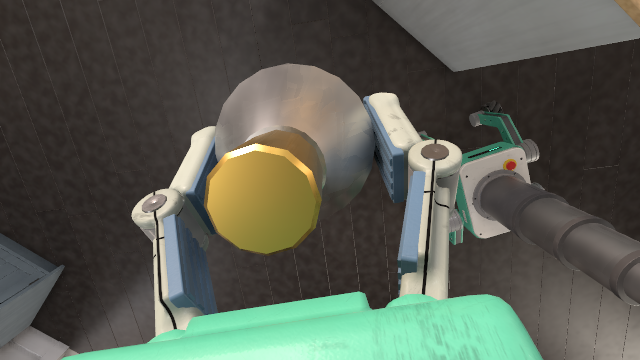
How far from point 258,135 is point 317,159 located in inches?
0.67

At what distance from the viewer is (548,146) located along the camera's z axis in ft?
4.79

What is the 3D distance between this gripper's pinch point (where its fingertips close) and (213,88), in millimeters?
1438

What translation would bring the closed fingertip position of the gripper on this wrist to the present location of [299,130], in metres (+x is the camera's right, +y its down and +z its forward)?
(0.004, 0.002, -0.050)

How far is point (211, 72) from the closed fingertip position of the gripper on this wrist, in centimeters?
144.3

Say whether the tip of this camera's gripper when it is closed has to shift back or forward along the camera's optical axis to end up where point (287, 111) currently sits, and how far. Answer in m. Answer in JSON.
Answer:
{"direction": "back", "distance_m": 0.045}

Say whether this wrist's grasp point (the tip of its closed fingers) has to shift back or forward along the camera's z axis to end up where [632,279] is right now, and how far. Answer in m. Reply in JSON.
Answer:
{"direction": "forward", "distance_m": 0.459}

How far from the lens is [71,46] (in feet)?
4.51

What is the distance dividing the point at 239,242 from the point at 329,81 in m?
0.07

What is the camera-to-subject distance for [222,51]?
137.0cm

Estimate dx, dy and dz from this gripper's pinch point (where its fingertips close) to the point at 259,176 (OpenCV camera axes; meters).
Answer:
(-0.002, 0.014, -0.072)

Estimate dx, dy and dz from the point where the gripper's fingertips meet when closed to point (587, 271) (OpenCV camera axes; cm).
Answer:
(61.0, 22.0, 55.4)

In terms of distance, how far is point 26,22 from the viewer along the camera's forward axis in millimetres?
1352

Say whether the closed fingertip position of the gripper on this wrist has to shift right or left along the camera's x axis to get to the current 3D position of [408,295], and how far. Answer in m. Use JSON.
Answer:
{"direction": "right", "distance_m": 0.026}

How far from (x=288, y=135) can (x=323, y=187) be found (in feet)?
0.06

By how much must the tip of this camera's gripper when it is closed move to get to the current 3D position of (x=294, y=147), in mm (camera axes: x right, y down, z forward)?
(4, 8, -66)

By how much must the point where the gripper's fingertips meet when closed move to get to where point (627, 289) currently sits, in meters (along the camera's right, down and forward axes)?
(0.614, 0.230, 0.470)

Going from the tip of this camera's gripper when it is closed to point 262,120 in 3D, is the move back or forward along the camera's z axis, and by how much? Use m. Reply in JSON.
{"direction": "back", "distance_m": 0.047}

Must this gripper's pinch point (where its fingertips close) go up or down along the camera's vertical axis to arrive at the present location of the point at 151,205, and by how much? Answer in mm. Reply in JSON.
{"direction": "down", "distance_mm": 22}

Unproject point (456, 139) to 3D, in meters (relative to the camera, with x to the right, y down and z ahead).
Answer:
(0.657, -0.195, 1.458)
